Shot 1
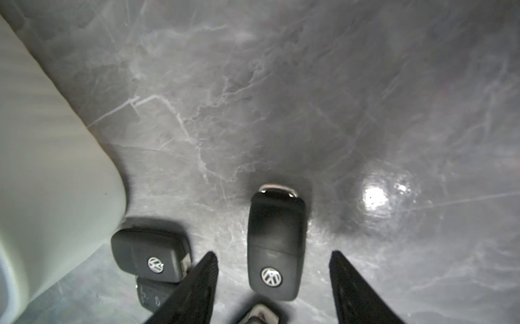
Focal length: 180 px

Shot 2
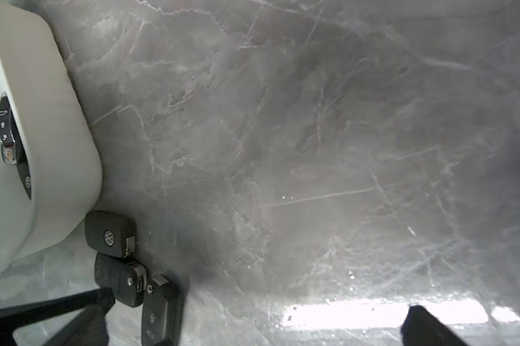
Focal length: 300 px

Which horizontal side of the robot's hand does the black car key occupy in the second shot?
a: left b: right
a
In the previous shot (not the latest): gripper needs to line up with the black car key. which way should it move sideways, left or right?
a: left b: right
a
